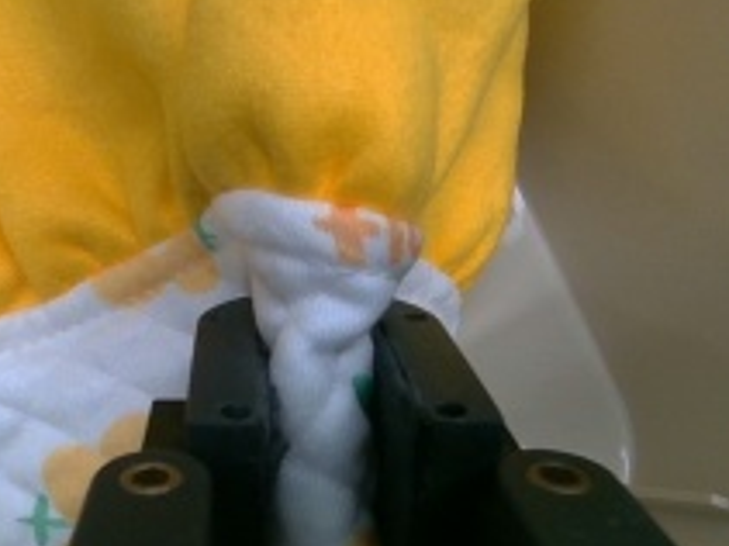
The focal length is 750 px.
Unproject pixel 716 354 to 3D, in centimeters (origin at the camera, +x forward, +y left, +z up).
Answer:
(14.4, -6.1, -1.5)

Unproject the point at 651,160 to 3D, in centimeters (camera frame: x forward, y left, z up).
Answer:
(14.5, -5.0, 2.0)

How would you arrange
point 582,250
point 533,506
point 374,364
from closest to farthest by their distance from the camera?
point 533,506
point 374,364
point 582,250

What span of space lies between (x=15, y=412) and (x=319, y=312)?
4.5 cm

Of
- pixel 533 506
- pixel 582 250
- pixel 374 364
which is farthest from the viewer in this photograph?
pixel 582 250

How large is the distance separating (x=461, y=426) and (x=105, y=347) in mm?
49

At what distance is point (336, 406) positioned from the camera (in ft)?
0.281

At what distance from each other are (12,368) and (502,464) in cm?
6.4

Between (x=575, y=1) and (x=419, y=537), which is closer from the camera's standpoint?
(x=419, y=537)

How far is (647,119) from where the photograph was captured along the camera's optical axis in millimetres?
142

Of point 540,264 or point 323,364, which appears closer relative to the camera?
point 323,364

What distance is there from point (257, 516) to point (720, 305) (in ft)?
0.325

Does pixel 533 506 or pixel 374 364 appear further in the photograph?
pixel 374 364

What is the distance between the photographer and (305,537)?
8.4 cm

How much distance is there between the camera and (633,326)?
16.3 cm

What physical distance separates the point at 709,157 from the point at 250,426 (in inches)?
3.77

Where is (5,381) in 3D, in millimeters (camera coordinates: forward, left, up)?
(94, 48, -15)

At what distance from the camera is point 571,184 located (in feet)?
0.545

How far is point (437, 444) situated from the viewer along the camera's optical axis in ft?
0.248

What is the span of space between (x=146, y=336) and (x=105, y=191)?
2.0 centimetres

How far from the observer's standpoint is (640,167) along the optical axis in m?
0.148

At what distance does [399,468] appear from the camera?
0.081m

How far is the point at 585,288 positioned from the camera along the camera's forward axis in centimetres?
17.3
